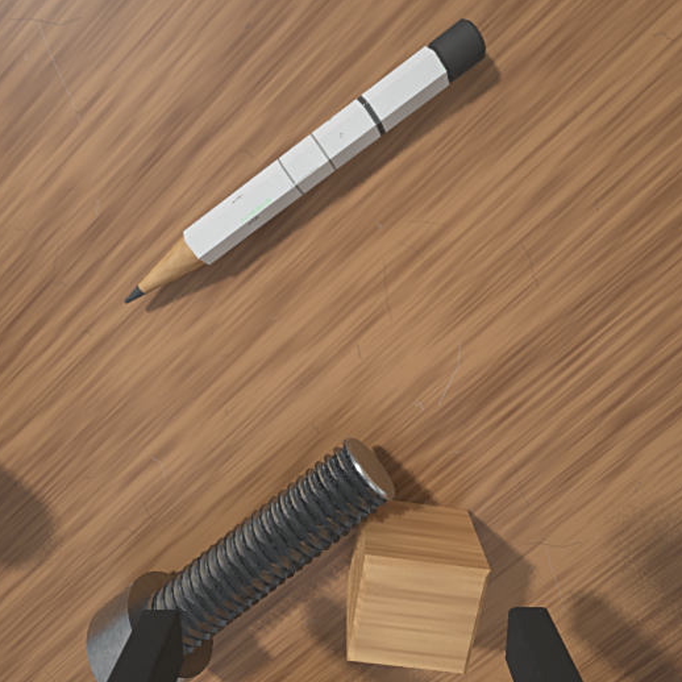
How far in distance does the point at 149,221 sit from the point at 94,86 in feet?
0.112

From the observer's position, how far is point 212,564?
0.499ft

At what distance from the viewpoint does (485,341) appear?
6.19 inches

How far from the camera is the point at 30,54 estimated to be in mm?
141

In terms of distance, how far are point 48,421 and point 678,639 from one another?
202 mm

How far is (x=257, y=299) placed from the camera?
0.155 metres

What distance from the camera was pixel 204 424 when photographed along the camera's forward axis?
164 mm

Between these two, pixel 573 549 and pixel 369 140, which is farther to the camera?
pixel 573 549

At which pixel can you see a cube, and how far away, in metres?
(415, 587), 0.140 metres

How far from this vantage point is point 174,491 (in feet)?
0.553

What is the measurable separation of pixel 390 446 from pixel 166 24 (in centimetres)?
12.2

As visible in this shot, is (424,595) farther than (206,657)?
No

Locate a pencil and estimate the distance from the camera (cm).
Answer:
(321, 153), 13.7 cm

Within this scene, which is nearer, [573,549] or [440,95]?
[440,95]

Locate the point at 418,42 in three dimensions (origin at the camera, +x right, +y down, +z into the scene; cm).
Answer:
(1.9, -7.2, 14.0)

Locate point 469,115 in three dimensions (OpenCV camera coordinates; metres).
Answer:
(0.032, -0.056, 0.144)

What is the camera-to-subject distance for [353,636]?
0.474ft

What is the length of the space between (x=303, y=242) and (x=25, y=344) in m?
0.081

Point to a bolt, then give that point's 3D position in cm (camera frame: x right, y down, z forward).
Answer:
[246, 560], at (-2.4, 5.6, 14.8)

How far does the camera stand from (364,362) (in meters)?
0.159
